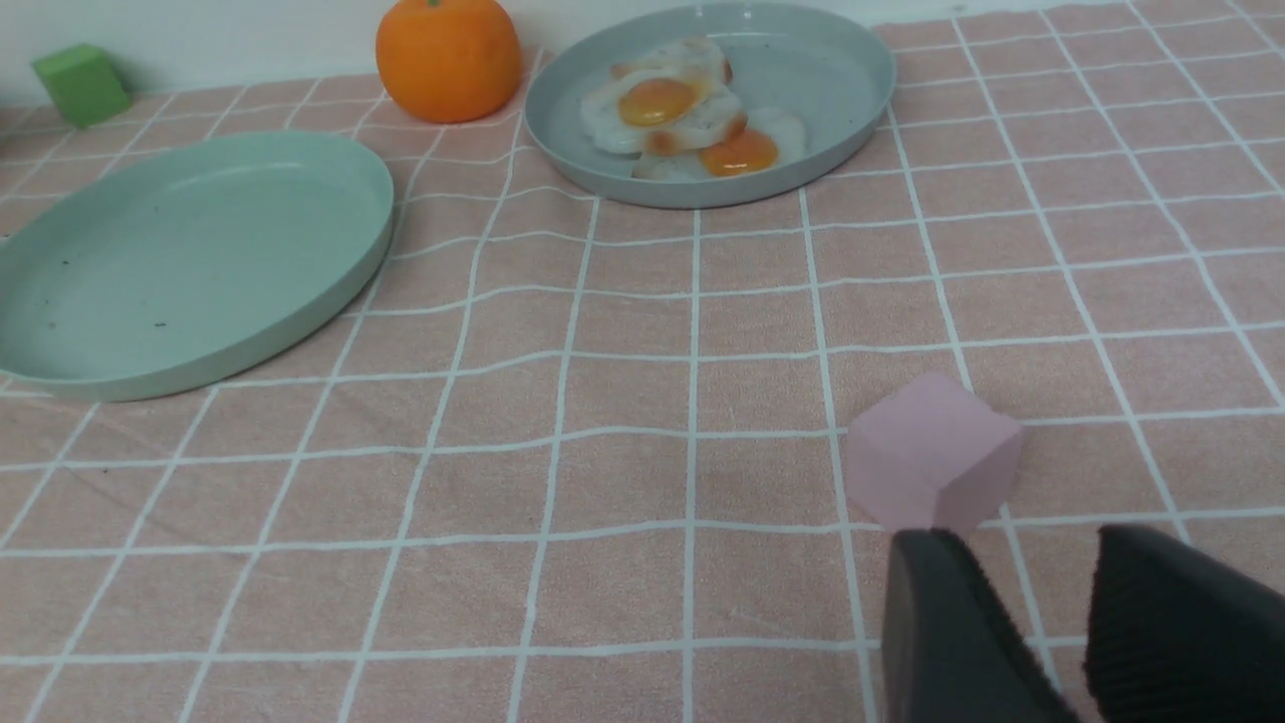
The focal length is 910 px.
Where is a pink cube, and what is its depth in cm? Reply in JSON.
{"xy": [930, 445], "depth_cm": 25.5}
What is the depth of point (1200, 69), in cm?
44.7
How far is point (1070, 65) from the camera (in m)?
0.46
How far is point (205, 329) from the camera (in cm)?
38.9
